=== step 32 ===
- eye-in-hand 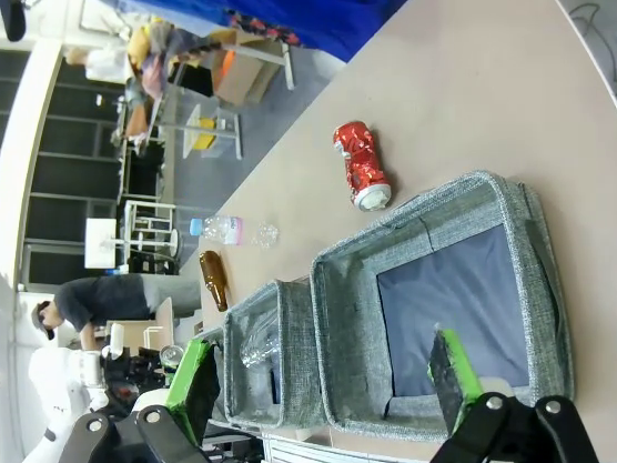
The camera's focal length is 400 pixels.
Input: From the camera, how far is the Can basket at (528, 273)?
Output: It's 28.2 centimeters away.
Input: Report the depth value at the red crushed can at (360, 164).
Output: Maybe 52.2 centimeters.
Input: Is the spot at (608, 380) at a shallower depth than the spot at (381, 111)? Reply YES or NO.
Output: YES
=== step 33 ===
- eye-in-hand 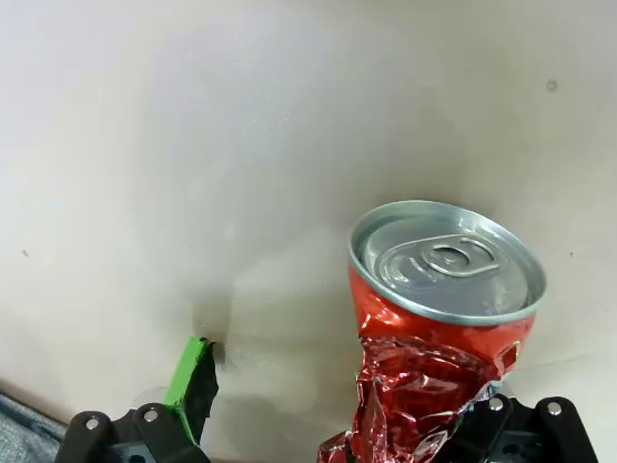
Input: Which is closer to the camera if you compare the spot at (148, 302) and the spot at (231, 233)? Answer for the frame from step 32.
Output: Should be the spot at (231, 233).
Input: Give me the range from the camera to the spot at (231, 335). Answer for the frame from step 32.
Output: Somewhere near 79.2 centimeters.
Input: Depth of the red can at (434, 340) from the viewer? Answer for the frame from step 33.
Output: 10.2 centimeters, roughly.
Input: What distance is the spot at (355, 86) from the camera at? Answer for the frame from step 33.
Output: The depth is 10.3 centimeters.
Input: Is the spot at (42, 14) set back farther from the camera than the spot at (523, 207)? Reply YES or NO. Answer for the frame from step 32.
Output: YES
